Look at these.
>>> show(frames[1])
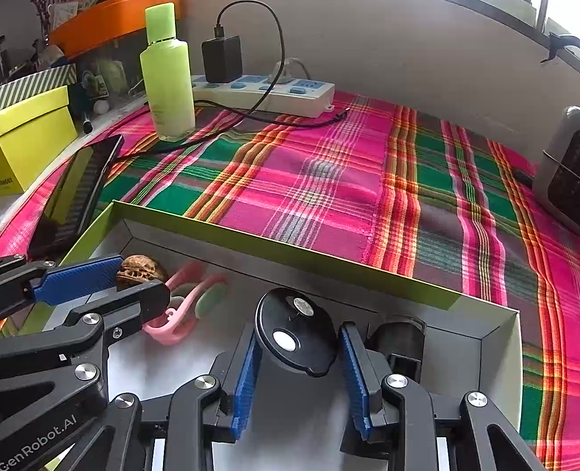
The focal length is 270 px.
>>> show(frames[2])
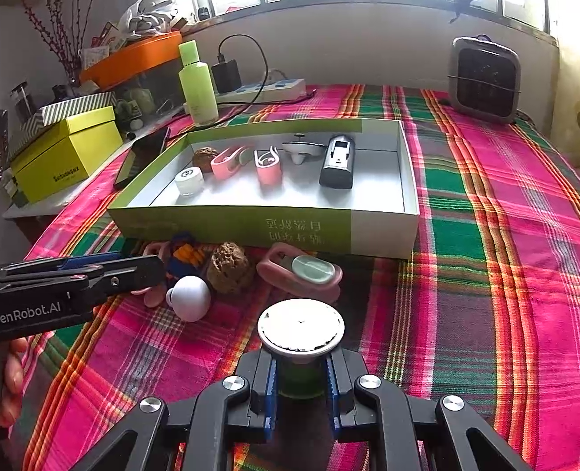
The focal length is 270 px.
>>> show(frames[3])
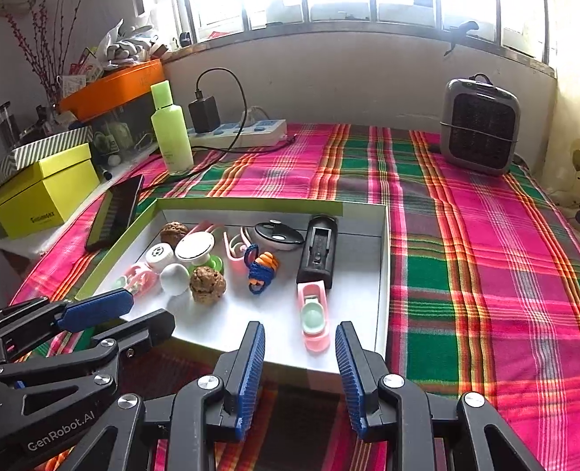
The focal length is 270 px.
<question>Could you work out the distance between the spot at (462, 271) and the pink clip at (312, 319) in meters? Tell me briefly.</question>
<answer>0.140 m</answer>
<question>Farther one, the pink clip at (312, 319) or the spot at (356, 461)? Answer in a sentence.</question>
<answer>The pink clip at (312, 319) is the more distant one.</answer>
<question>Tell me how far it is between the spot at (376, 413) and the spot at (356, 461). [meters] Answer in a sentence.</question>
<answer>I'd say 0.084 m.</answer>
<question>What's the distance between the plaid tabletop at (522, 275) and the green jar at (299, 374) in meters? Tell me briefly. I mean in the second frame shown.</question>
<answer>Roughly 0.156 m.</answer>
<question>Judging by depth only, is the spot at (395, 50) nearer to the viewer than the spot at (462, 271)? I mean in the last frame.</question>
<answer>no</answer>
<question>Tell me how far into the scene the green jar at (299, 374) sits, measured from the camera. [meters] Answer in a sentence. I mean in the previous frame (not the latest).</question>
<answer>I'd estimate 0.095 m.</answer>
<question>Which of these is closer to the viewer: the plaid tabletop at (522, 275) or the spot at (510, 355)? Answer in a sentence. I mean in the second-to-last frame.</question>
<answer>The spot at (510, 355) is the nearer one.</answer>
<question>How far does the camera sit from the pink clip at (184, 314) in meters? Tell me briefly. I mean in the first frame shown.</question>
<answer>0.120 m, roughly.</answer>
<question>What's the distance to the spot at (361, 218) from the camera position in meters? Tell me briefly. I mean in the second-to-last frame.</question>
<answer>Roughly 0.144 m from the viewpoint.</answer>
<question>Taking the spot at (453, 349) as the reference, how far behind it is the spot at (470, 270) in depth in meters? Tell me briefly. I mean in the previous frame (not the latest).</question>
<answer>by 0.031 m</answer>
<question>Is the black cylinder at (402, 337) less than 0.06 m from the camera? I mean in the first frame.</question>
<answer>no</answer>
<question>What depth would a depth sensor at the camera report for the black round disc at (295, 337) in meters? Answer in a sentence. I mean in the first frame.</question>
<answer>The depth is 0.104 m.</answer>
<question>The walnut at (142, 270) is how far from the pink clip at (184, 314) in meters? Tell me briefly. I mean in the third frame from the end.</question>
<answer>Estimated: 0.036 m.</answer>
